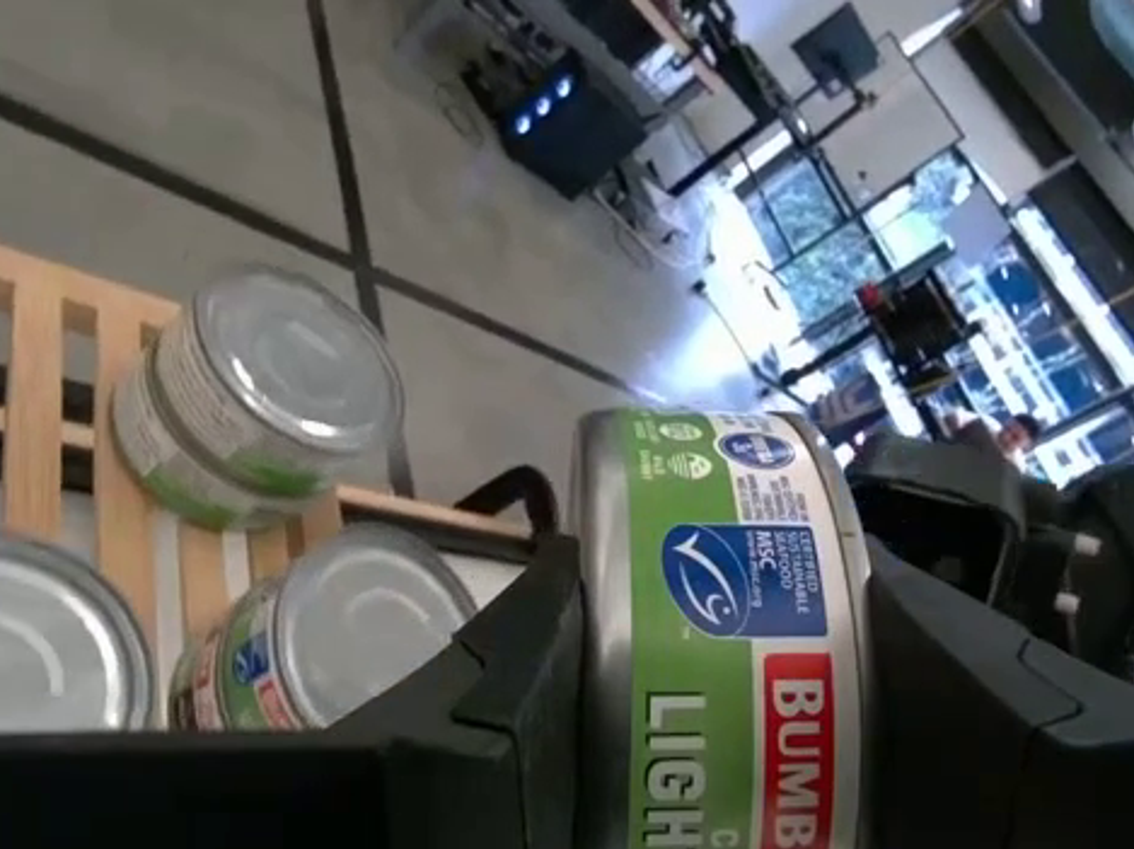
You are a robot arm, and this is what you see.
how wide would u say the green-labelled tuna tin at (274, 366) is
About 3.0 inches.
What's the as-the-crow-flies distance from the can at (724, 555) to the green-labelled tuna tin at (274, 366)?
About 9.4 inches.
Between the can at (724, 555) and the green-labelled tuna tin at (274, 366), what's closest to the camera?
The can.
